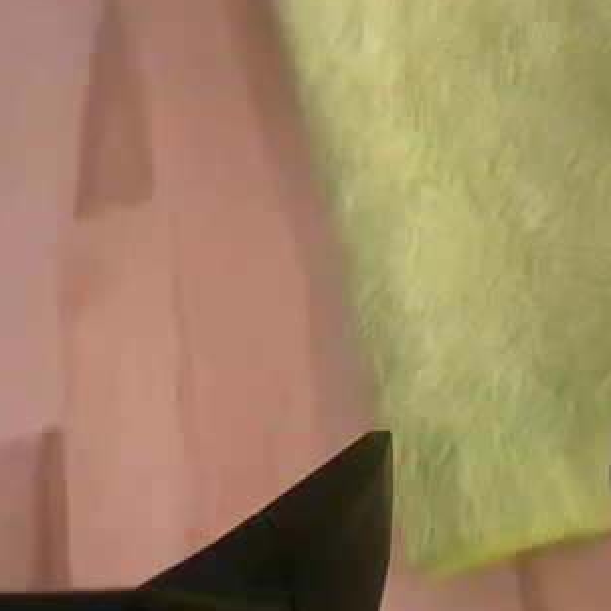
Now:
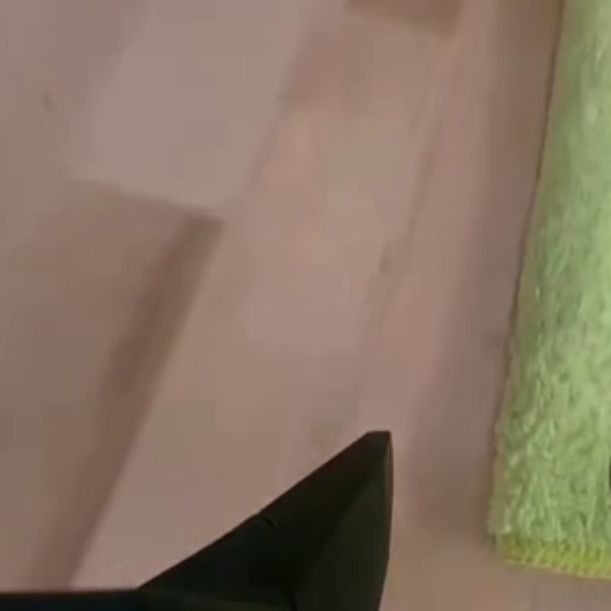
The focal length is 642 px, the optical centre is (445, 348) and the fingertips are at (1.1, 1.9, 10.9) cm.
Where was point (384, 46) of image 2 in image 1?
[115, 230]
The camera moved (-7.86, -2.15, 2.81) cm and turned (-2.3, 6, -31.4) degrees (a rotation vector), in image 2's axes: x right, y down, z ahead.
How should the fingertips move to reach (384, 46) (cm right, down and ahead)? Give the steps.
Same point in image 1: (115, 230)
Lens distortion: small
Corrected for the turn = (115, 230) rotated by (2.3, -6, 31.4) degrees = (151, 12)
Disparity in x = 151 - 384 = -233 px
Pixels from centre = 151 - 445 = -294 px
Depth = (focal length * move right - pixels from centre * move ahead) / disparity = (642 * (-7.86) - (-294) * 2.81) / (-233) = (-5046.12 - (-826.14)) / (-233) = -4219.98 / (-233) = 18.1 cm
Right of the camera = (x - centre x) * depth / focal length = (384 - 445) * 18.1 / 642 = -1.7 cm
Down from the camera = (y - centre y) * depth / focal length = (46 - 348) * 18.1 / 642 = -8.5 cm
From the fingertips = (right, down, depth) - fingertips = (-1.7, -8.5, 18.1) - (1.1, 1.9, 10.9) = (-2.8, -10.4, 7.2) cm
Between the fingers? no
